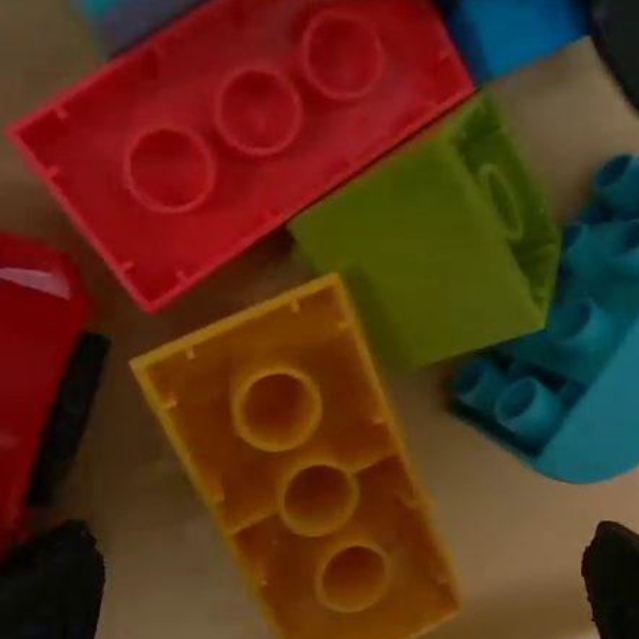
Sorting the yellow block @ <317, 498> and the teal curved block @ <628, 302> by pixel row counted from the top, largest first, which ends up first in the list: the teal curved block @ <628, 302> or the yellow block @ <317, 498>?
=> the yellow block
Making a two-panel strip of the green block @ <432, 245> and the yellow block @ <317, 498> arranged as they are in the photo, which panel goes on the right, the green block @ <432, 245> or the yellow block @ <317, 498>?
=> the green block
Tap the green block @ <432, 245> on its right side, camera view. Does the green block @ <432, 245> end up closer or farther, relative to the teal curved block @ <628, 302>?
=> farther
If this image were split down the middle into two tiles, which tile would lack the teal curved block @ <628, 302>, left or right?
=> left
